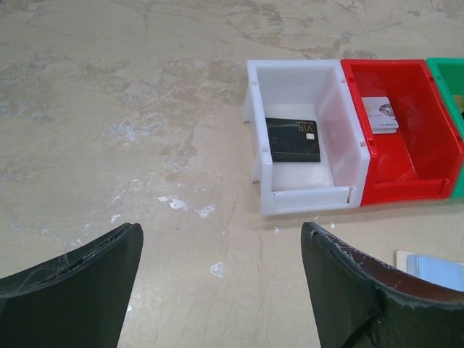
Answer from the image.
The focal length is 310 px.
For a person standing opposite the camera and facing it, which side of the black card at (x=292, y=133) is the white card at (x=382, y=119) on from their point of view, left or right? Left
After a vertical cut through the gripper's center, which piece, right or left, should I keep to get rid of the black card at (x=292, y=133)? Left
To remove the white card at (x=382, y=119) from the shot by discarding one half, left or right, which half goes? Right
